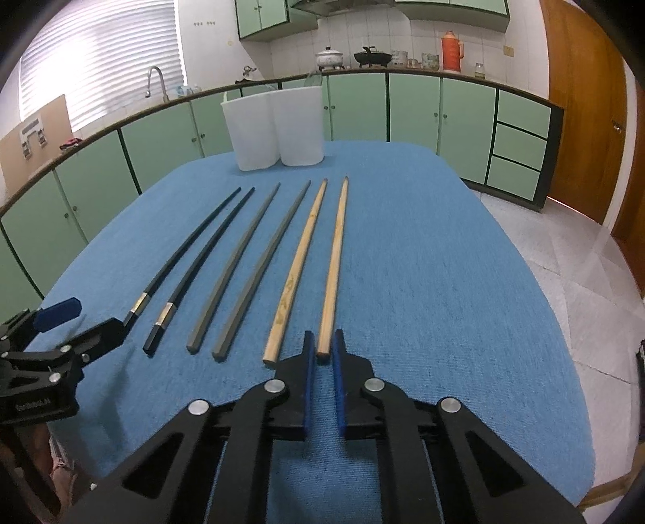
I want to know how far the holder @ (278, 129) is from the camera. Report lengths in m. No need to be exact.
0.32 m
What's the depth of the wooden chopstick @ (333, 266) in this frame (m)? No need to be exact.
0.17 m
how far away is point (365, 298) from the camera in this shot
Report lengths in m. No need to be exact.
0.15 m
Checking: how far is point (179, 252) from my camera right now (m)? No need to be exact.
0.21 m
